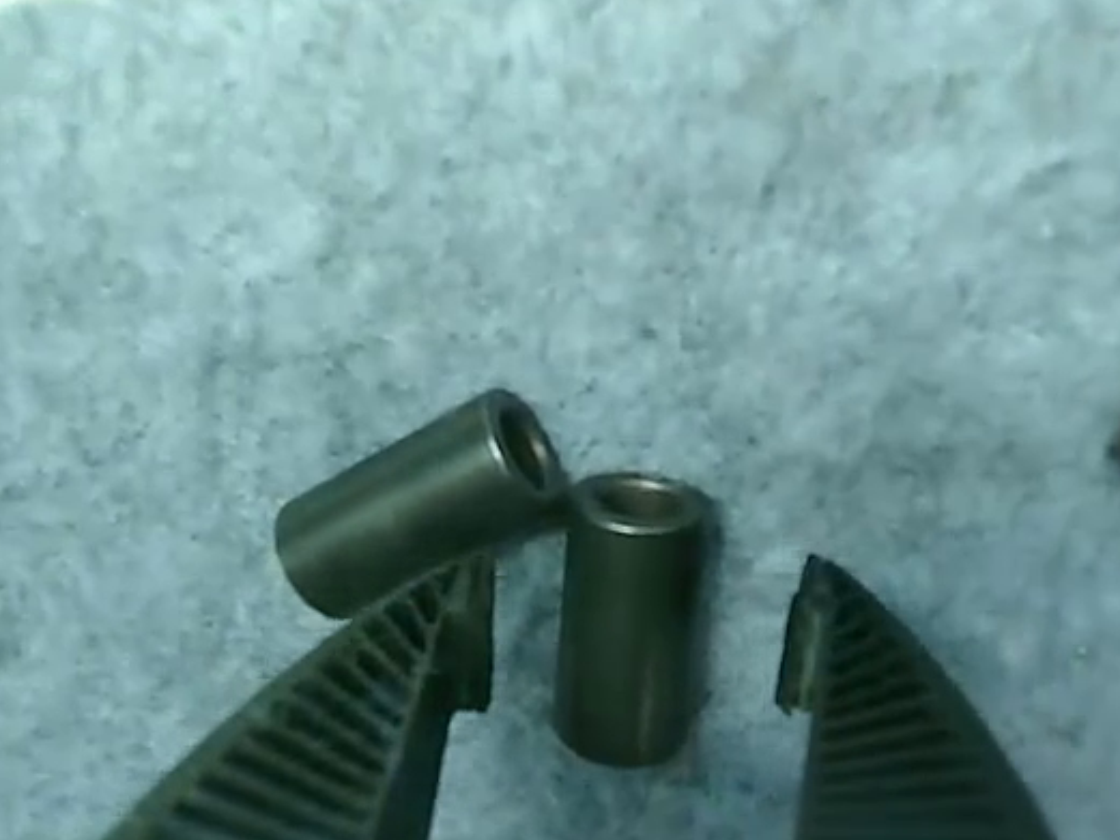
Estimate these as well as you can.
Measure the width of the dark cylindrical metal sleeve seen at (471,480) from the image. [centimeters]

1.6

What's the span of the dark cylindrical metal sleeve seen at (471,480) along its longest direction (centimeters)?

3.7

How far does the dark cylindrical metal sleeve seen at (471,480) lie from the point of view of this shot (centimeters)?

11.5

